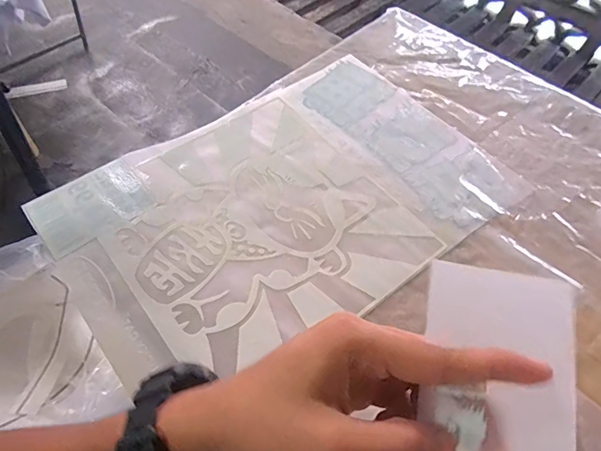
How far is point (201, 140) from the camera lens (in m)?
0.44

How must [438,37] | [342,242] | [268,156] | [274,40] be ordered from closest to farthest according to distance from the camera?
[342,242]
[268,156]
[438,37]
[274,40]

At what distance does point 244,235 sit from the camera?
0.38 meters

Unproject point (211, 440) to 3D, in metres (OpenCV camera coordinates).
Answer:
(-0.042, 0.099, 0.195)

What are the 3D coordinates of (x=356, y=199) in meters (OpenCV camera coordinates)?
(0.051, -0.025, 0.416)

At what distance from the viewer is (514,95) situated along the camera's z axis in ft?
1.79

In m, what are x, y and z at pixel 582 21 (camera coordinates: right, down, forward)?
(1.320, -0.964, 2.153)

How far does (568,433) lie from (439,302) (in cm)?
7.0

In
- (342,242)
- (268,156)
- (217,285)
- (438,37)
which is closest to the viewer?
(217,285)

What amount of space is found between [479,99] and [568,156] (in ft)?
0.38

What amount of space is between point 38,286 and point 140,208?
0.53m

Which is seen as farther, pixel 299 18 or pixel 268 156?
pixel 299 18

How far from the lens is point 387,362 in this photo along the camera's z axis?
7.71 inches

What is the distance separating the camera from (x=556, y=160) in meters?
0.49

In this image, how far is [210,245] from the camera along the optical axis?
36.5 cm

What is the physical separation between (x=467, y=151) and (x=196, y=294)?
32.5 cm

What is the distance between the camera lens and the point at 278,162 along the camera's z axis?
0.43m

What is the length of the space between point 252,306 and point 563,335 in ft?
0.69

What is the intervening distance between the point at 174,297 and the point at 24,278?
59.0 centimetres

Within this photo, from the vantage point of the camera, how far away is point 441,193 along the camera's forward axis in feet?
1.43

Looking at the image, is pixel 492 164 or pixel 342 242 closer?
pixel 342 242

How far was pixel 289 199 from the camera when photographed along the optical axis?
40.6 centimetres

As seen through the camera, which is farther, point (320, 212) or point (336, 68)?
point (336, 68)
